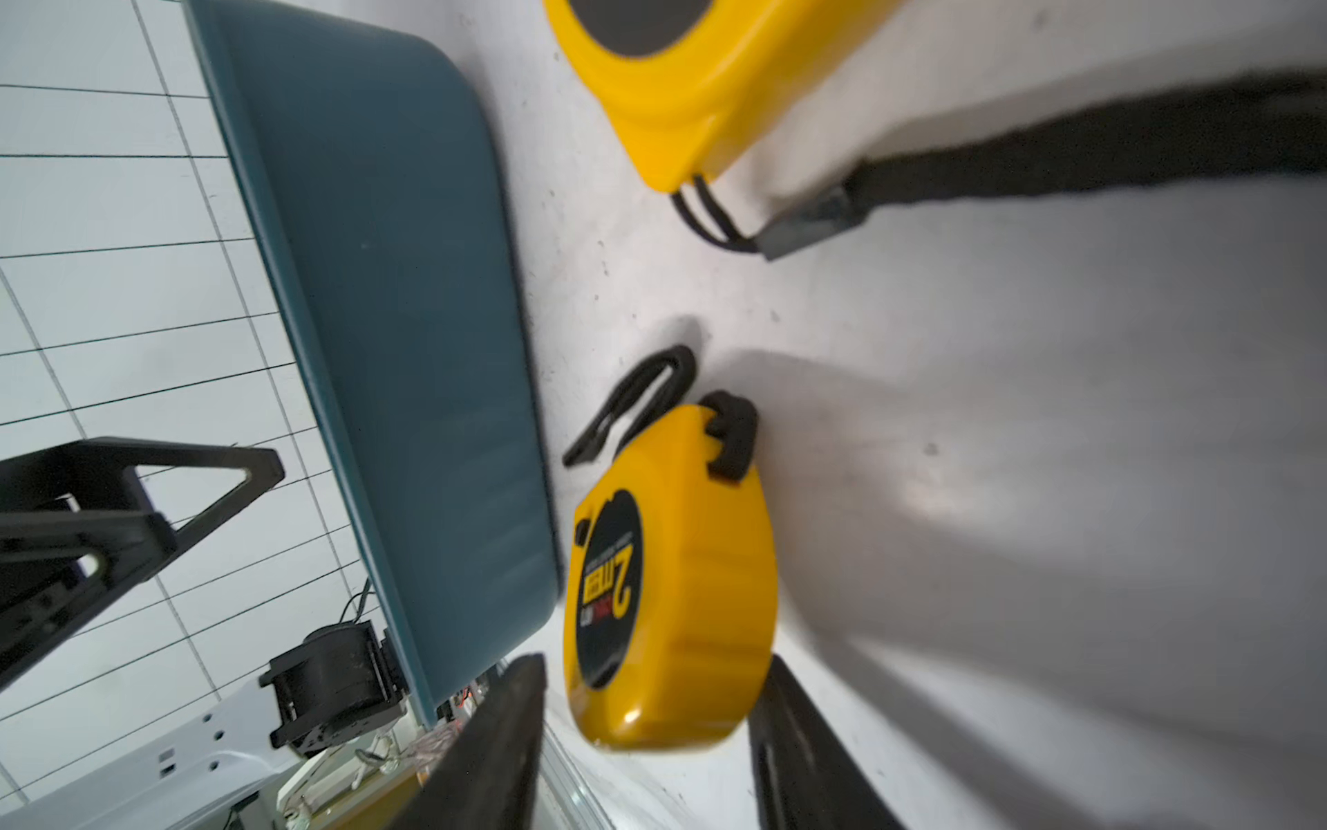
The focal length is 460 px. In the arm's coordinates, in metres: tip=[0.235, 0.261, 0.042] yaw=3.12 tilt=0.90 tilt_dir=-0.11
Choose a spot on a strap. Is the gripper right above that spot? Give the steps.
Strap: at (674, 358)
Spot straight below the gripper: (647, 680)
Gap right in the image ~ -0.020 m (measured in the arm's xy plane; from this camera angle, the point appears right of the landing spot)
Gap up in the image ~ 0.055 m
Image right, in the arm's axes = (cos(yaw), sin(yaw)) = (cos(3.12), sin(3.12)) = (-1.000, 0.022)
Image up, in the arm's axes = (-sin(yaw), cos(yaw)) = (-0.022, -1.000)
Move = gap right * image right + gap up * image up = -0.020 * (-1.000, 0.022) + 0.055 * (-0.022, -1.000) = (0.019, -0.055) m
New position = tip + move = (0.235, 0.261) + (0.019, -0.055) = (0.254, 0.206) m
Distance to move = sqrt(0.019**2 + (-0.055)**2) = 0.058 m
Lined up (within 0.02 m)? 0.058 >= 0.02, so no
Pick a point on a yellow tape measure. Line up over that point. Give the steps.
Yellow tape measure: at (674, 575)
Spot straight below the gripper: (647, 680)
Gap right in the image ~ 0.010 m
Gap up in the image ~ 0.034 m
Image right, in the arm's axes = (cos(yaw), sin(yaw)) = (cos(3.12), sin(3.12)) = (-1.000, 0.022)
Image up, in the arm's axes = (-sin(yaw), cos(yaw)) = (-0.022, -1.000)
Move = gap right * image right + gap up * image up = 0.010 * (-1.000, 0.022) + 0.034 * (-0.022, -1.000) = (-0.011, -0.034) m
New position = tip + move = (0.235, 0.261) + (-0.011, -0.034) = (0.224, 0.227) m
Distance to move = sqrt((-0.011)**2 + (-0.034)**2) = 0.036 m
Already lined up (within 0.02 m)? 0.036 >= 0.02, so no
